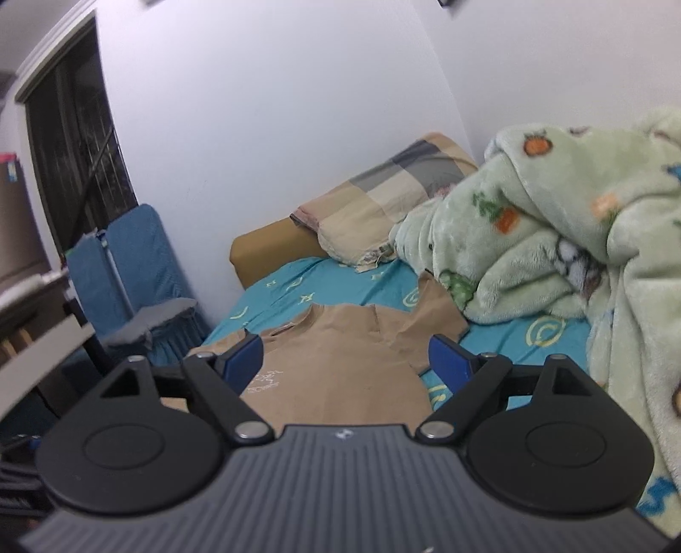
Query: Relative to the camera, is point (414,198) farther off than the shirt at (341,370)?
A. No
B. Yes
Result: B. Yes
Query: Relative to the camera, is point (215,312) farther off than point (475,418)?
A. Yes
B. No
Result: A. Yes
Query: Relative to the camera, is point (520,283) farther off than point (143,274)?
A. Yes
B. No
Result: B. No
Query: Relative to the camera, is point (284,14) farther off than point (458,203)?
A. Yes
B. No
Result: A. Yes
Query: Measure the straight-line distance from point (475,418) to the shirt at (341,370).
A. 42.5 cm
B. 271.3 cm
C. 146.3 cm
D. 78.9 cm
Result: A. 42.5 cm
Query: Tell me how far it is between point (215,312) and point (143,274).
A. 27.3 cm
B. 42.2 cm
Result: B. 42.2 cm
